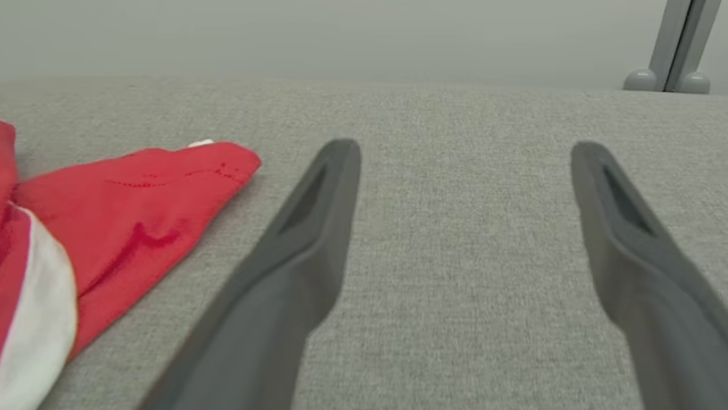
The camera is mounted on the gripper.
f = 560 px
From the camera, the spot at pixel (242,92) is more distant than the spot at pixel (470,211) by 120 mm.
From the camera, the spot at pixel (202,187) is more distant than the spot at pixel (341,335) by 49 mm.
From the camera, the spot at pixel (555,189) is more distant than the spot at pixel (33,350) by 63 mm.
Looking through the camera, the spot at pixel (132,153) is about 308 mm away.
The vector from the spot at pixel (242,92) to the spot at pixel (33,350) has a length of 213 mm.
